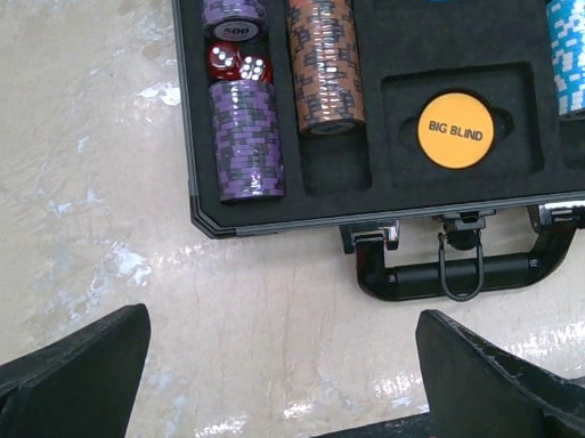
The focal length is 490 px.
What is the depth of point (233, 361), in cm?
35.0
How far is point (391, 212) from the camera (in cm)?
29.5
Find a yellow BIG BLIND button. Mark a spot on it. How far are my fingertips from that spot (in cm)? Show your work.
Where the fingertips would meet: pixel (281, 316), depth ≈ 14.8 cm
Yellow BIG BLIND button: pixel (455, 124), depth ≈ 31.2 cm
Ahead = object depth - fingertip depth = 31.2 - 14.8 = 16.4 cm
Right of the fingertips ≈ 10.2 cm
Down from the fingertips ≈ -9.4 cm
Straight-line distance = √(ahead² + right² + down²) = √(16.4² + 10.2² + (-9.4)²) = 21.5 cm
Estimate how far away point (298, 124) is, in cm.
29.8
